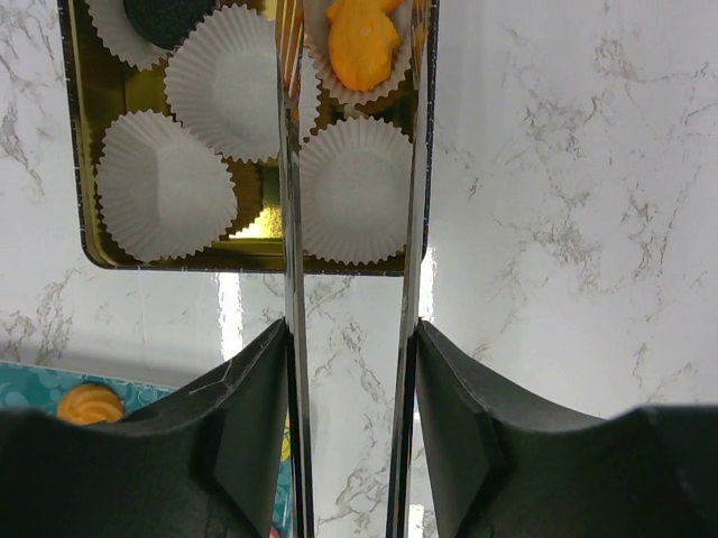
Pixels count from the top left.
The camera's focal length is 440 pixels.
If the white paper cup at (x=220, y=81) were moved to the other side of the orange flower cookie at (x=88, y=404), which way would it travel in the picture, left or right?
left
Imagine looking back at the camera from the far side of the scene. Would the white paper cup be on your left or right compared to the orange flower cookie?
left
